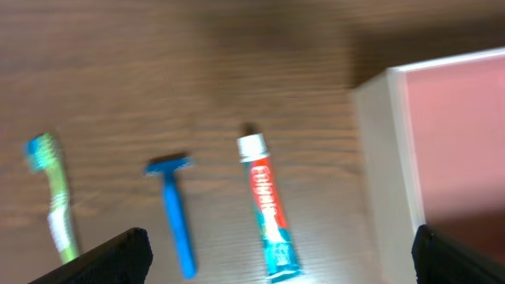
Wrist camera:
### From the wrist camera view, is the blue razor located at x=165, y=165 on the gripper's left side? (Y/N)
Y

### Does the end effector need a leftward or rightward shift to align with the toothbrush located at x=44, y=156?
Pretty sure it's left.

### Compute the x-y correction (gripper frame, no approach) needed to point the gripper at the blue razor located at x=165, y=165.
Go 10.3 cm left and 6.2 cm down.

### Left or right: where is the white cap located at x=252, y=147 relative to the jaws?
It's left for the white cap located at x=252, y=147.

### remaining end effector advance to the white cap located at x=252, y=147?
15.9 cm more.

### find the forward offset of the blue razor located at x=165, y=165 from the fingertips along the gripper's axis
It's 15.5 cm.

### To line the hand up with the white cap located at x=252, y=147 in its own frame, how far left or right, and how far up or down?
You'd move 2.0 cm left and 4.5 cm down.

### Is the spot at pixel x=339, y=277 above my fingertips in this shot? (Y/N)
N.

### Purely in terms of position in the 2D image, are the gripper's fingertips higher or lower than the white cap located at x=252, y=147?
In the 2D image, the gripper's fingertips appear lower than the white cap located at x=252, y=147.

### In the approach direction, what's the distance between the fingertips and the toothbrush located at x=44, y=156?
16.0 cm in the pointing direction.

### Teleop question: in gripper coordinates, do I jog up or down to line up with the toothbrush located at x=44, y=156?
Move down.

